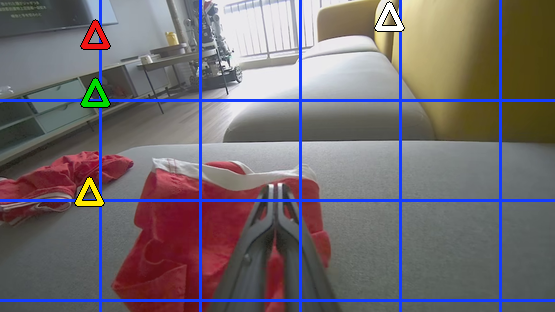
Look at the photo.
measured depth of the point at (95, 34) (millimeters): 2353
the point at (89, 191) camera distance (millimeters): 377
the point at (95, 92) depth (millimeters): 2235
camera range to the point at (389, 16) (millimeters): 1443
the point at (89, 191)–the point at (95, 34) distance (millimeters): 2857
